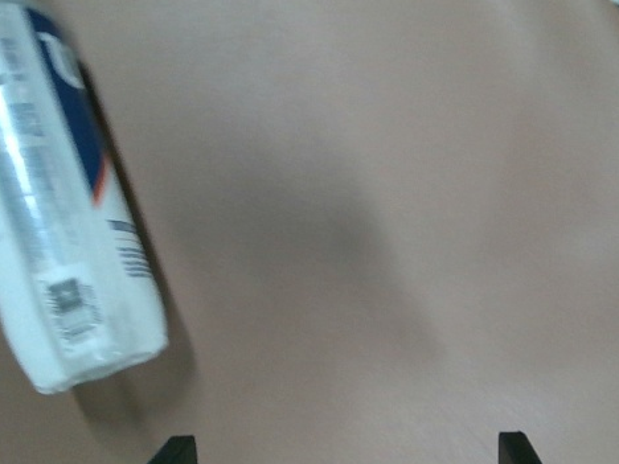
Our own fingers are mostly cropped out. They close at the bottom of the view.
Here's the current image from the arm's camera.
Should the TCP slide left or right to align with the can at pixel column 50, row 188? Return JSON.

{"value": "left"}

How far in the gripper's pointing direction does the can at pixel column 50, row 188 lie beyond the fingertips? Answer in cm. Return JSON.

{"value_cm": 11.7}

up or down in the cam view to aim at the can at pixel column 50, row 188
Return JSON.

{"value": "up"}

